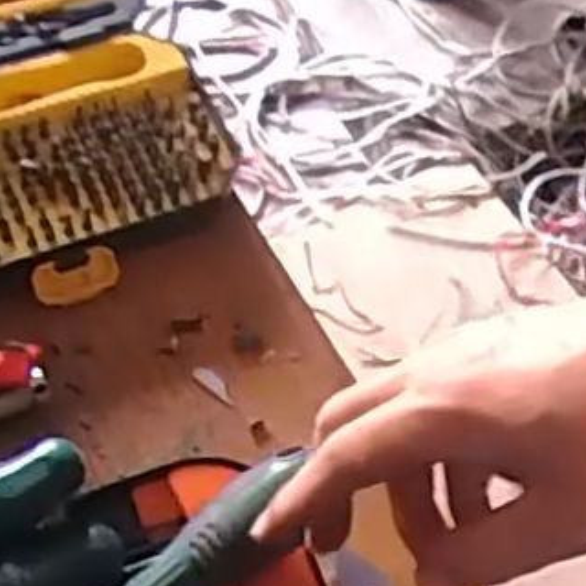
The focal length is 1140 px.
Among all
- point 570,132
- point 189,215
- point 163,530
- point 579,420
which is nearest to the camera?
point 579,420

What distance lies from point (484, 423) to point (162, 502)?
173 mm

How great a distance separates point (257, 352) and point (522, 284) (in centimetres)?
95.7

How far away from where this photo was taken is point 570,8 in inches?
65.52

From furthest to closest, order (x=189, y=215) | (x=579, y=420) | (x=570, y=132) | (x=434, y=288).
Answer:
1. (x=570, y=132)
2. (x=434, y=288)
3. (x=189, y=215)
4. (x=579, y=420)

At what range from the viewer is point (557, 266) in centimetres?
143.8

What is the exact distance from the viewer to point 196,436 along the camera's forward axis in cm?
48.6

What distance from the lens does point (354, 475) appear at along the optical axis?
13.08 inches

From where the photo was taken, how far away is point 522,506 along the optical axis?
1.050 ft

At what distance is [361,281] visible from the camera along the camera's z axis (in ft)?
4.532

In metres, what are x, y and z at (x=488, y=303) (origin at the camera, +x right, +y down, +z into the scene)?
(0.237, 0.013, 1.398)

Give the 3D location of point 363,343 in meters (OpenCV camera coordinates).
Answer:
(0.082, 0.060, 1.334)

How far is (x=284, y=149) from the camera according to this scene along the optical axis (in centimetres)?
151.5

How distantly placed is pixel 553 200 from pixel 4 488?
3.990 ft

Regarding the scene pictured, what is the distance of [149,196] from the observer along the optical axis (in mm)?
523

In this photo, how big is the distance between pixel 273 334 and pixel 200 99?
0.118 meters

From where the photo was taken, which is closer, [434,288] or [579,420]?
[579,420]

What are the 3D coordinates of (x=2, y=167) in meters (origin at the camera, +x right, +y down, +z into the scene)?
(-0.132, -0.057, 0.515)

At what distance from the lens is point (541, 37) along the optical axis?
1626 mm

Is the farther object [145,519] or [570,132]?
[570,132]

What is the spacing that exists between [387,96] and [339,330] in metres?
0.375

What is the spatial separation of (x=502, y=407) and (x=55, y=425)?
23.3 cm
